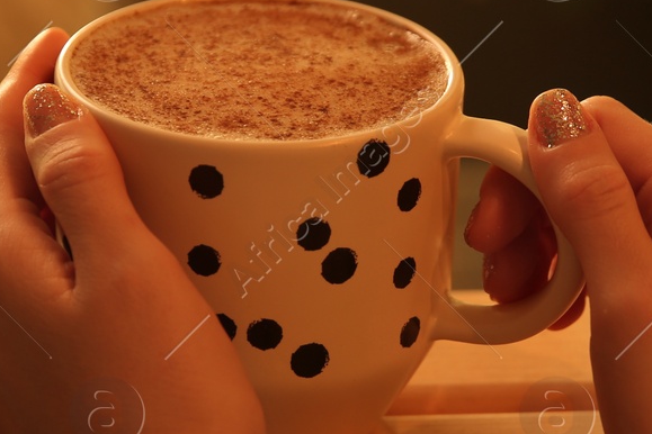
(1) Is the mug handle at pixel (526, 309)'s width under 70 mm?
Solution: yes
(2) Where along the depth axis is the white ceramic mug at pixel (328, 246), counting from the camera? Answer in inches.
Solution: 13.7 in
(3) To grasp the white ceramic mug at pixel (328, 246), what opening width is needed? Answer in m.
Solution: 0.081 m
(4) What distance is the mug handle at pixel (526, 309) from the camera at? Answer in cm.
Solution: 38.3 cm
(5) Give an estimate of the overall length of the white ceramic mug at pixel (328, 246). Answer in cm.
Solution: 11.9 cm
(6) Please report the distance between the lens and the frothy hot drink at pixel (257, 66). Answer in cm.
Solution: 38.7 cm
